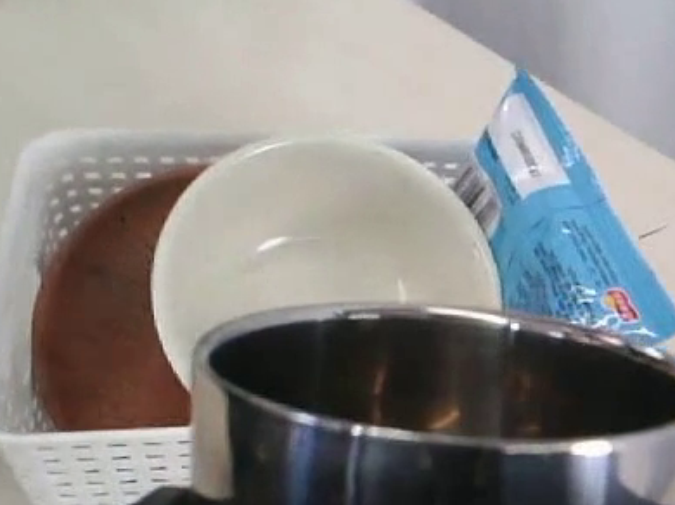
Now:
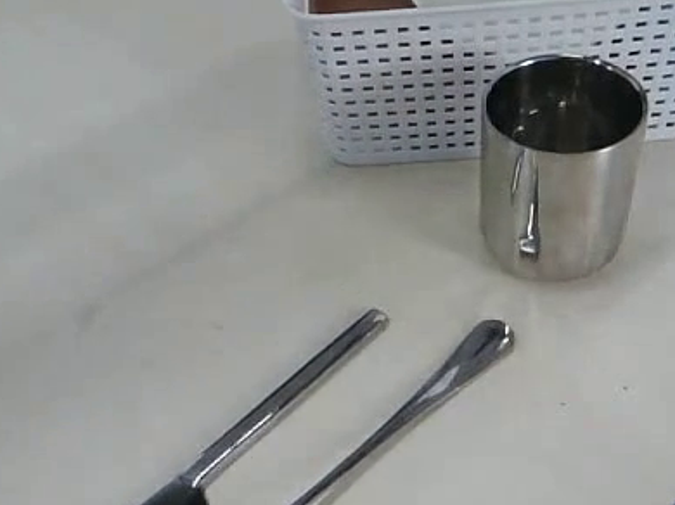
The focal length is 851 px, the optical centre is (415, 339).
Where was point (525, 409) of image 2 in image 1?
out of view
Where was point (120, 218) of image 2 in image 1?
out of view
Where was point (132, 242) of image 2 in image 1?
out of view
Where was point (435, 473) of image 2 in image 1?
out of view
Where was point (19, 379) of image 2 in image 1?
out of view
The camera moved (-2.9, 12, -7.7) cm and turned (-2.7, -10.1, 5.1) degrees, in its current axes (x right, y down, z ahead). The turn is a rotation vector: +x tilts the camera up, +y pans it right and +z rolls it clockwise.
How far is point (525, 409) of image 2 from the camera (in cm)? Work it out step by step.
Match in image 1: out of view, so can't triangulate
Depth by eye ≈ 35.4 cm
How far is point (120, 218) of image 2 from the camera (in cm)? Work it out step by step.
Match in image 1: out of view, so can't triangulate
Depth by eye ≈ 44.1 cm
